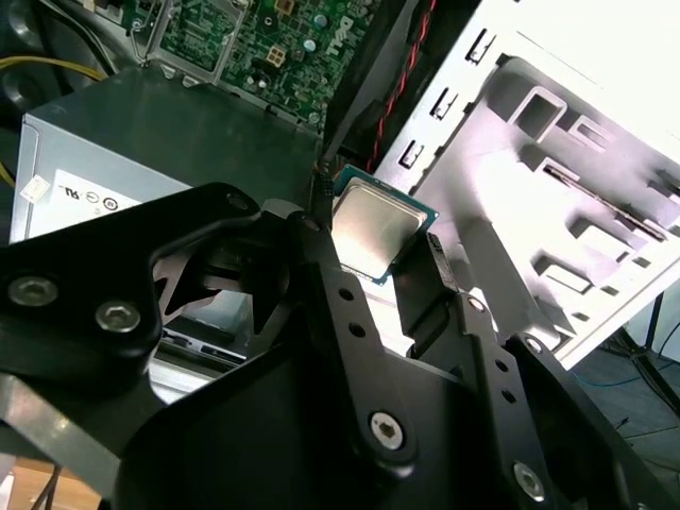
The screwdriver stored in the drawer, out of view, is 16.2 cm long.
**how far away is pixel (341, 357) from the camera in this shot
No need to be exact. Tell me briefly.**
7 cm or so.

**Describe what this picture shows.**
A black robotic gripper holds a small square computer chip above an open computer case with a green circuit board and a metal power supply box inside.

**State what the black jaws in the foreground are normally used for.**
Gripping and holding objects

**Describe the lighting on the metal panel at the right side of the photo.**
Bright, with some overexposed areas

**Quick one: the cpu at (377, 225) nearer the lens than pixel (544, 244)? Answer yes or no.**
Yes

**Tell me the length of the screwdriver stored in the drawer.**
The screwdriver in the drawer is 16.2 cm long.

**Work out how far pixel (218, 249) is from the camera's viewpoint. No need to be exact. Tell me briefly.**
Estimated at 11 cm.

